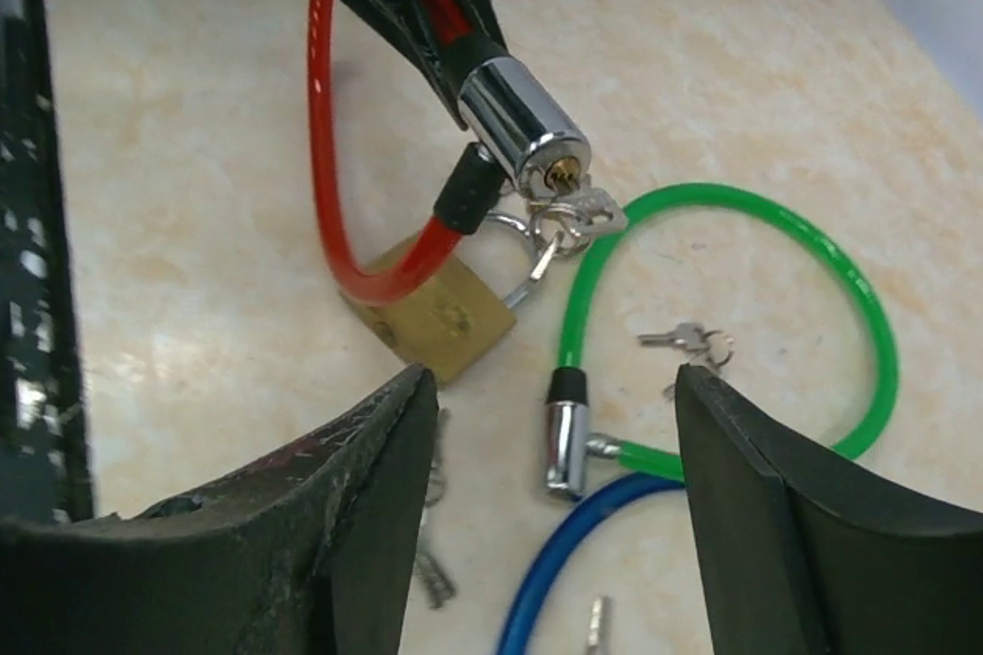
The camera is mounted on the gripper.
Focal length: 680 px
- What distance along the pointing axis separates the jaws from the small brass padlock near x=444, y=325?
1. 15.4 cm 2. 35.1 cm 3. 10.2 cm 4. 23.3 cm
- 3. 10.2 cm
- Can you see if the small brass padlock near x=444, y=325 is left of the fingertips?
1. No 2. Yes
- 2. Yes
